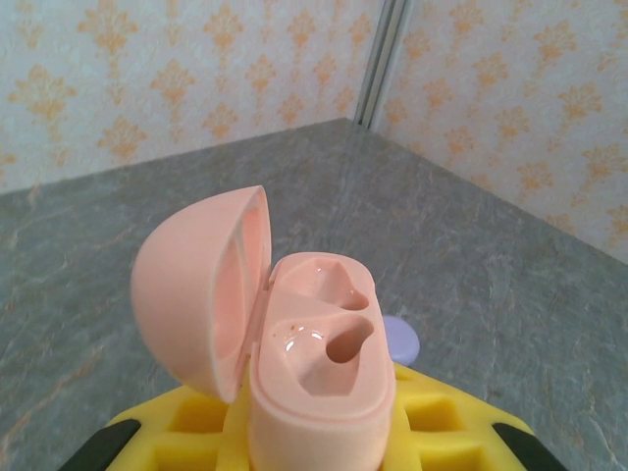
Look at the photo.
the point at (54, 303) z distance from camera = 31.0 cm
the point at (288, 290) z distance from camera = 7.3 cm
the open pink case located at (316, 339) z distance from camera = 6.5 cm
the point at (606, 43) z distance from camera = 51.2 cm
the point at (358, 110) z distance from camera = 78.7 cm
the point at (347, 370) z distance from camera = 6.0 cm
